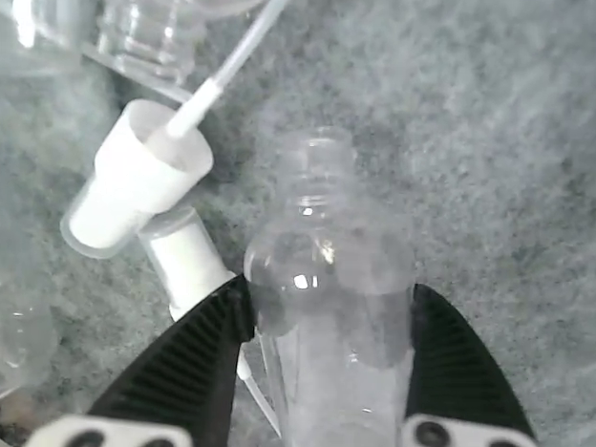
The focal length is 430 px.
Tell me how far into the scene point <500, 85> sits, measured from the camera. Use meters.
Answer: 0.106
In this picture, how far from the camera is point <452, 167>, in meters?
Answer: 0.116
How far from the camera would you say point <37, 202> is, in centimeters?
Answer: 13.0
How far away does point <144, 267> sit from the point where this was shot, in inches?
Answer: 5.5
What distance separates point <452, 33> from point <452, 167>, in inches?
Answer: 1.3
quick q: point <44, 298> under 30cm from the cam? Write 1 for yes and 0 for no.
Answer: 1
